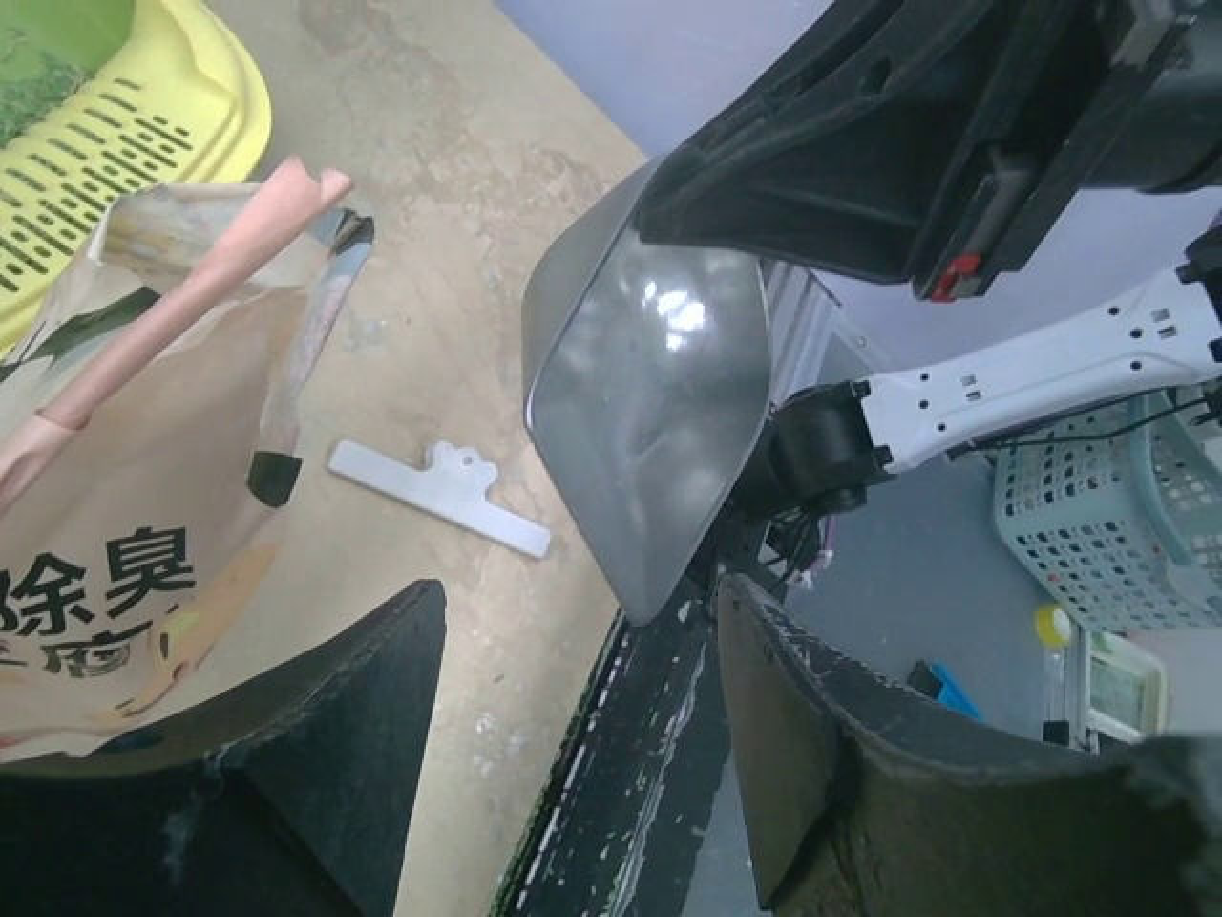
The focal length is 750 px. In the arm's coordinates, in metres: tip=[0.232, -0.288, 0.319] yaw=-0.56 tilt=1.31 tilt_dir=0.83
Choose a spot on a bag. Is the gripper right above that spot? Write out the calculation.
Bag: pixel (134, 478)
Going straight down, the gripper lands at: (263, 715)
Error right in the picture ≈ -0.079 m
Error up in the picture ≈ 0.033 m
Picture right, in the arm's axes = (cos(yaw), sin(yaw)) = (cos(-0.56), sin(-0.56)) = (0.847, -0.531)
Picture up, in the arm's axes = (-sin(yaw), cos(yaw)) = (0.531, 0.847)
Move = error right * picture right + error up * picture up = -0.079 * (0.847, -0.531) + 0.033 * (0.531, 0.847) = (-0.049, 0.070) m
New position = tip + move = (0.232, -0.288) + (-0.049, 0.070) = (0.183, -0.218) m
Distance to move = sqrt((-0.049)^2 + 0.070^2) = 0.085 m
Lined up (within 0.02 m)? 0.085 >= 0.02, so no
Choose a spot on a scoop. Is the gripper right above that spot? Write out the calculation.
Scoop: pixel (650, 421)
Going straight down, the gripper lands at: (263, 715)
Error right in the picture ≈ 0.036 m
Error up in the picture ≈ 0.058 m
Picture right, in the arm's axes = (cos(yaw), sin(yaw)) = (cos(-0.56), sin(-0.56)) = (0.847, -0.531)
Picture up, in the arm's axes = (-sin(yaw), cos(yaw)) = (0.531, 0.847)
Move = error right * picture right + error up * picture up = 0.036 * (0.847, -0.531) + 0.058 * (0.531, 0.847) = (0.061, 0.030) m
New position = tip + move = (0.232, -0.288) + (0.061, 0.030) = (0.293, -0.258) m
Distance to move = sqrt(0.061^2 + 0.030^2) = 0.068 m
Lined up (within 0.02 m)? 0.068 >= 0.02, so no
